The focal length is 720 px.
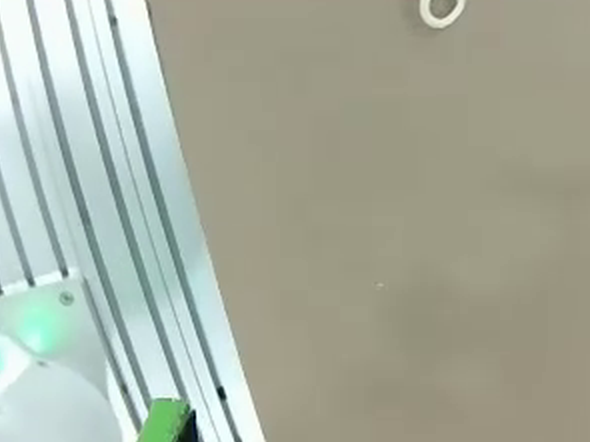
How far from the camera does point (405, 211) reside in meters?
0.418

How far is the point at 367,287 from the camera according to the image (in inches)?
16.76

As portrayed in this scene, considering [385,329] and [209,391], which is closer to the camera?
[385,329]

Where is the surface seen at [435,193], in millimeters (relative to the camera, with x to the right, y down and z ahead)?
(81, -16, 416)

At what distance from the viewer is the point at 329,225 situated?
0.417 metres

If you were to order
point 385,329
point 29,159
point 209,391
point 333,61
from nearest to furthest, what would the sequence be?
point 333,61
point 385,329
point 29,159
point 209,391

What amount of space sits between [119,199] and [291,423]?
0.219m

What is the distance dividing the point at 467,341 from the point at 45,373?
315 millimetres

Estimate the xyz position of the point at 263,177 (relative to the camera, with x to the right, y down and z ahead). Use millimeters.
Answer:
(-18, -25, 409)

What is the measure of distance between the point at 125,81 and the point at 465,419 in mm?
340

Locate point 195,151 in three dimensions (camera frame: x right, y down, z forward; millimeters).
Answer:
(-57, -39, 404)

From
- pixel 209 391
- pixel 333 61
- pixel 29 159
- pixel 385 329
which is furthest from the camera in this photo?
pixel 209 391

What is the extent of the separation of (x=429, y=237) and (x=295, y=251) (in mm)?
79

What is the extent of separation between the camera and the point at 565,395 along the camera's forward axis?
448mm

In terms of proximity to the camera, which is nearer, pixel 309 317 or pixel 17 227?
pixel 309 317

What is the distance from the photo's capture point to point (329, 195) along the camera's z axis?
1.356 feet

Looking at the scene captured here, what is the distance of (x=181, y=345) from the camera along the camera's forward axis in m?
0.569

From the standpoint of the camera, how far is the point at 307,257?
42.0cm

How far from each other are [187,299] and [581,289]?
29.6 centimetres

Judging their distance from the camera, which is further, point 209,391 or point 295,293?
point 209,391

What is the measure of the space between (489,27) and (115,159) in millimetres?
292

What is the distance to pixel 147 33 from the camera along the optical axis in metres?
0.522

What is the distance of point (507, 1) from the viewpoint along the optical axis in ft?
1.300
